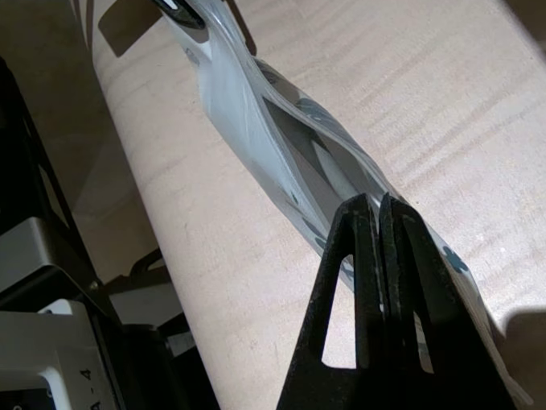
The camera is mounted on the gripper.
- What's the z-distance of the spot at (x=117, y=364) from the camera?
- 47.5 centimetres.
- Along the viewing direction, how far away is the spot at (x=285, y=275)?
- 23.4 centimetres.
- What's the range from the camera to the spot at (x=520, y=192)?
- 19.9 centimetres.
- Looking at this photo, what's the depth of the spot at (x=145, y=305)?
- 86.9 centimetres.
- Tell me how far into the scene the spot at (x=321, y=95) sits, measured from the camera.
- 24.9 centimetres.
